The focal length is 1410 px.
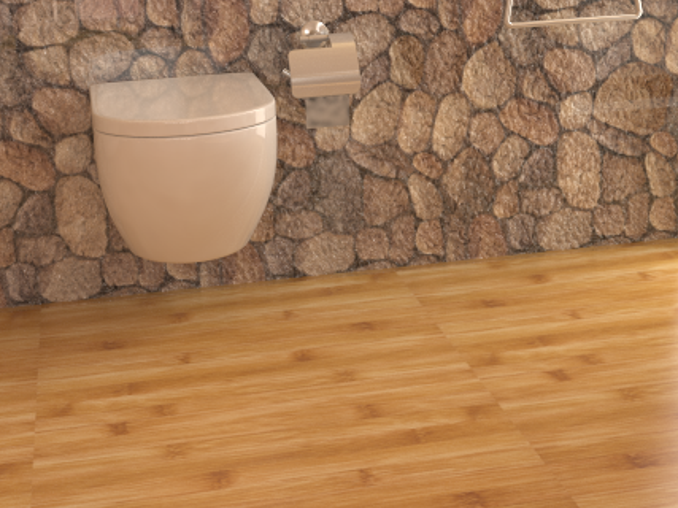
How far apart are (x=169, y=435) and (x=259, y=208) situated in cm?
58

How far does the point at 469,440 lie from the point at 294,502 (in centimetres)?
36

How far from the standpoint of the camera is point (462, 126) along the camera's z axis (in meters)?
3.32

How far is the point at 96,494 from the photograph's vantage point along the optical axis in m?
2.33

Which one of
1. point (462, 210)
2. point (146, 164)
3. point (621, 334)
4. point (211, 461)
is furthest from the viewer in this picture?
point (462, 210)

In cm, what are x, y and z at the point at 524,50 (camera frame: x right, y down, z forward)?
(44, -48, 329)

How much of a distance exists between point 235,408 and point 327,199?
2.64 feet

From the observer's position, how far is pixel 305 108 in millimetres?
3234

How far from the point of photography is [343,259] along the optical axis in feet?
11.0

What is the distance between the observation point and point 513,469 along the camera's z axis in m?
2.34

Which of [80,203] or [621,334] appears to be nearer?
[621,334]

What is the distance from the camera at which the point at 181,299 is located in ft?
10.7

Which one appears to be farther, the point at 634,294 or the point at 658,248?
the point at 658,248

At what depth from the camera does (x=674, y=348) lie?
2818mm

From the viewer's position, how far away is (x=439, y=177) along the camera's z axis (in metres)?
3.34

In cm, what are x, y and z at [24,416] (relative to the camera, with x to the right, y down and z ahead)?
(-58, 30, 265)

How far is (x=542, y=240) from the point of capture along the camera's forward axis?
3435 millimetres

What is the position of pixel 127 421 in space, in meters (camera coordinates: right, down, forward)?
(-0.39, 0.30, 2.60)

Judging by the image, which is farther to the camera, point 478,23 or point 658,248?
point 658,248

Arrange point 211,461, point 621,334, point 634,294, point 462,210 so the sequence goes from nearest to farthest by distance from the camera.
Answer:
point 211,461, point 621,334, point 634,294, point 462,210

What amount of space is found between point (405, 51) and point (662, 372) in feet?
3.25

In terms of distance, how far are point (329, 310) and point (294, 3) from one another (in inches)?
27.4

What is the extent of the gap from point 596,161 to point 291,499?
1.46 metres
